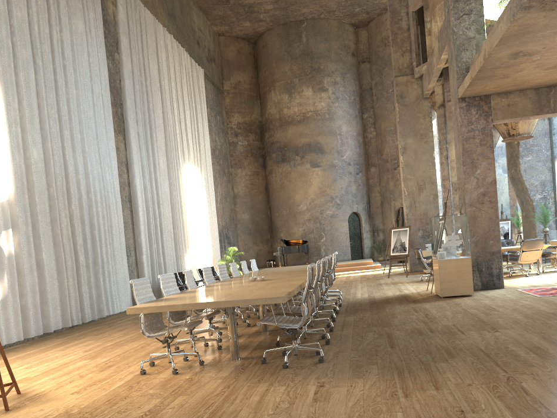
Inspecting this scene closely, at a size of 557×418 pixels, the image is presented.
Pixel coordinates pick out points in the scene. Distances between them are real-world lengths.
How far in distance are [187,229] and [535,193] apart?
1115cm

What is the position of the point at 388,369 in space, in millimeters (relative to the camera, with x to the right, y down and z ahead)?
(1021, 1482, 4686)

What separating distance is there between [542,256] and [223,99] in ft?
54.7

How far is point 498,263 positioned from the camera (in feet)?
34.1

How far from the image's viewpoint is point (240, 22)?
24.8 m

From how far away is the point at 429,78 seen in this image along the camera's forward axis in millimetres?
16154

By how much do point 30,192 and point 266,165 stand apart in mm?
17831

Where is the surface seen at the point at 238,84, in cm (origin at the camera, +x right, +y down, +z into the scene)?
(-196, -595, 2612)

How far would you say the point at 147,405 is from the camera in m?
4.20

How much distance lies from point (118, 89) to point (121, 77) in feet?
1.20

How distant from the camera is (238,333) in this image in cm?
768

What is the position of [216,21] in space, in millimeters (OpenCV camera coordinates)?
(-2751, -8297, 24354)

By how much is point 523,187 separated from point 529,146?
1.26 metres

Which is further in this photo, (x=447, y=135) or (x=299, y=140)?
(x=299, y=140)

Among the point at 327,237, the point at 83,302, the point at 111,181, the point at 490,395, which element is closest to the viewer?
the point at 490,395

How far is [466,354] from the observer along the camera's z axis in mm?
5022

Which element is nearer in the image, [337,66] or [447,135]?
[447,135]

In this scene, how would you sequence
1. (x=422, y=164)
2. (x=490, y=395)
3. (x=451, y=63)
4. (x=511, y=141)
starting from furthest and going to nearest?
(x=422, y=164) > (x=511, y=141) > (x=451, y=63) > (x=490, y=395)

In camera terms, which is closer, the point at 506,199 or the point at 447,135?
the point at 447,135

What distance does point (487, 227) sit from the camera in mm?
10482

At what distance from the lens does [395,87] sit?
1790cm

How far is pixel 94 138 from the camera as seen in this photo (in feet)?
39.0

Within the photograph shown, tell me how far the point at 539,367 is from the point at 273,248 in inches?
881
